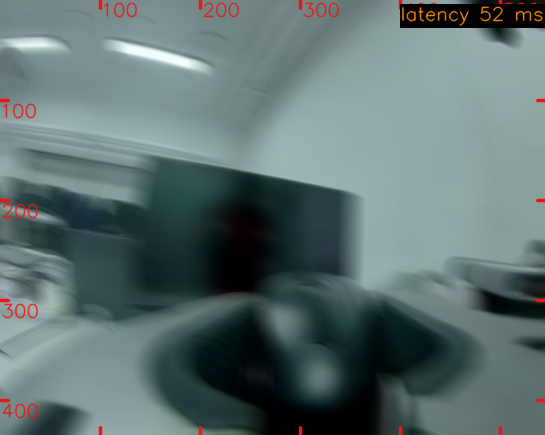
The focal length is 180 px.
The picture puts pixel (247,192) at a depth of 493 millimetres.
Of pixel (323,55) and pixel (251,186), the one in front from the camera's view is pixel (251,186).
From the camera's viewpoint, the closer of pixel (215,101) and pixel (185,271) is pixel (185,271).
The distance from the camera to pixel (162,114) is 2653 millimetres.
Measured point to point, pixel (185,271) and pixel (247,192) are 247 millimetres apart.
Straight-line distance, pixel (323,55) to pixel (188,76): 2403 millimetres.
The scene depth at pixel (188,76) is 2551 millimetres.
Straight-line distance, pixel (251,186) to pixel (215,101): 3194 millimetres.
